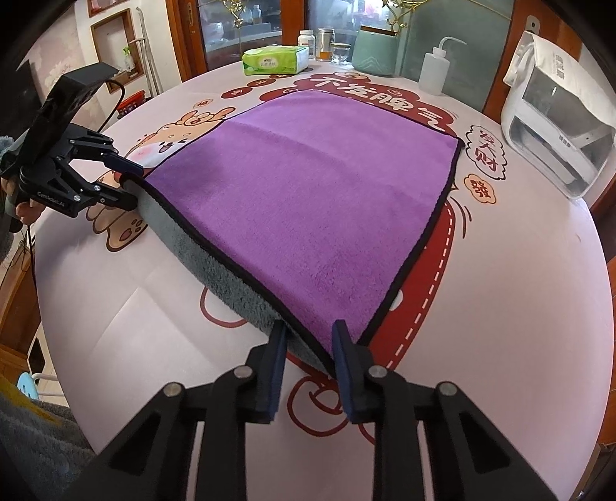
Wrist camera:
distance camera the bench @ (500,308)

About 14.9 centimeters.

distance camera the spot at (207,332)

About 14.3 centimeters.

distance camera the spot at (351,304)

About 15.0 centimeters.

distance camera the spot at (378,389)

About 6.9 centimeters.

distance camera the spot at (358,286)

About 15.7 centimeters.

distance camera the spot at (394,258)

About 16.7 centimeters.

